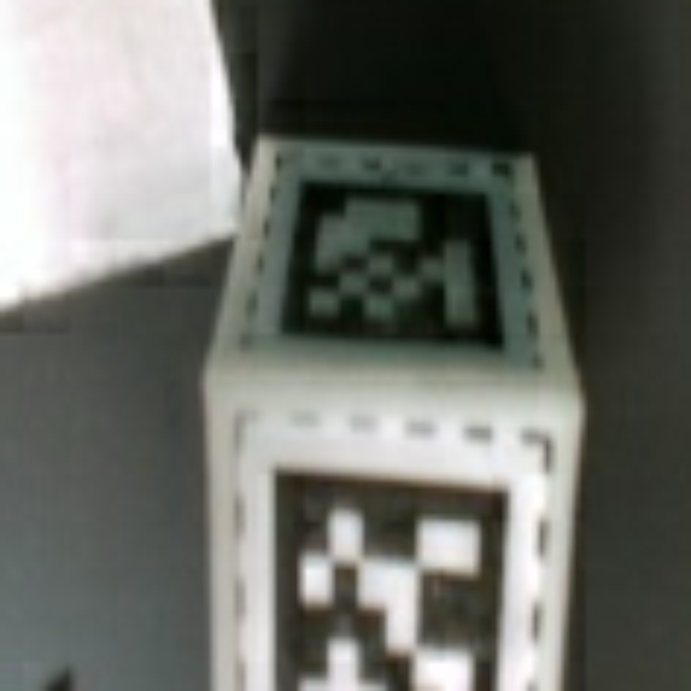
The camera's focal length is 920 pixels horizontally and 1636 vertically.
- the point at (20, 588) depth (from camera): 4.8 inches
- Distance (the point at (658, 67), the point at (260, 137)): 1.8 inches
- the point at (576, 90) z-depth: 4.0 inches
